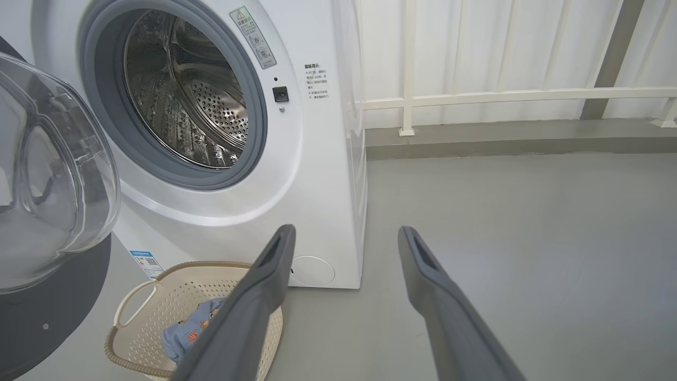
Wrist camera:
Ranking the surface at [69, 351] and the surface at [82, 35] by depth, the farther comes out as the surface at [69, 351].
From where the picture was taken, the surface at [523, 348] is about 46.0 centimeters away.
Taking depth into account, the surface at [366, 233] and the surface at [69, 351] are 75.5 centimeters apart.
Checking the surface at [554, 153] against the surface at [338, 194], the farther from the camera turns out to be the surface at [554, 153].
The camera's distance to the surface at [99, 314] comes out to 62.6 centimeters.
The surface at [366, 233] lies at roughly 77.3 centimeters from the camera.
The distance from the surface at [523, 348] to the surface at [99, 314] is 93.9 centimeters.
